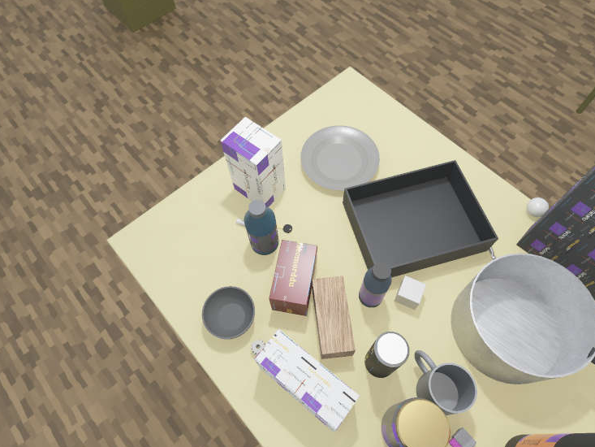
[request] Depth reading at the pot @ (528, 321)? A rough figure will do. Reply in plain English.
[reply] Its depth is about 80 centimetres.
[request] What is the depth value of the plug @ (462, 442)? A rough figure will do. Reply in plain English.
[reply] Its depth is about 70 centimetres.
[request] How far into the scene is the bin @ (418, 219), counting from the camera? A rough figure will do. Reply in plain English.
[reply] Close to 89 centimetres.
[request] Seen from the camera, which is farther off, the surface at (441, 260) or the can @ (386, 354)? Reply in plain English.
[reply] The surface at (441, 260) is further away.
[request] How far back from the lens is the surface at (314, 172)? A rough figure will do. Reply in plain English.
[reply] Looks like 94 centimetres.
[request] Which is more close to camera, the surface at (118, 392) or the surface at (37, 231)? Reply in plain English.
[reply] The nearer one is the surface at (118, 392).
[request] Distance, the pot @ (528, 321) to the plug @ (462, 442)? A rough figure will do. Reply in plain English.
[reply] I get 25 centimetres.
